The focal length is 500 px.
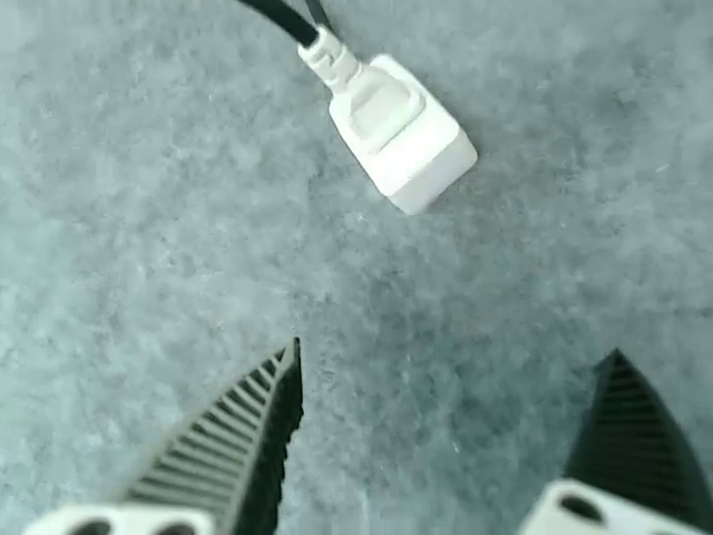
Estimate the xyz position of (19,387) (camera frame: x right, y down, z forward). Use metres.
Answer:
(-0.125, 0.044, 0.188)

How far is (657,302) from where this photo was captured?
12.8 cm

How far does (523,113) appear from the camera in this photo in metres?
0.151

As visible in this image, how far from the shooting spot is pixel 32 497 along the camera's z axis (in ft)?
0.574

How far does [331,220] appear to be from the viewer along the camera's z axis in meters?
0.163

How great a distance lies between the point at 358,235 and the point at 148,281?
0.079 meters

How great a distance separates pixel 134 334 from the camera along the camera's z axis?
0.580ft

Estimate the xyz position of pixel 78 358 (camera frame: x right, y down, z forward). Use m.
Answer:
(-0.099, 0.032, 0.182)

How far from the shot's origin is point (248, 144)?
181mm

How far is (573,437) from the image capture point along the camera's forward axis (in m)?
0.127

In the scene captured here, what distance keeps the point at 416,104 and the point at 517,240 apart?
48 mm

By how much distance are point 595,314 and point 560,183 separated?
0.038m

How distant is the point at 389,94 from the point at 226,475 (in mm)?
108

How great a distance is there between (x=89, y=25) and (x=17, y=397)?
166 millimetres

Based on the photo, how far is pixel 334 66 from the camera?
5.32 inches

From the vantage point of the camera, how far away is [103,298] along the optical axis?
185mm

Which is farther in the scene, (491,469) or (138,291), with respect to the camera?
(138,291)

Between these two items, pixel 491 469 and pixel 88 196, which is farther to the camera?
pixel 88 196

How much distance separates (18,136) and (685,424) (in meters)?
0.270

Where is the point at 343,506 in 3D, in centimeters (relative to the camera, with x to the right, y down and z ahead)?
(-0.3, 6.6, 14.1)
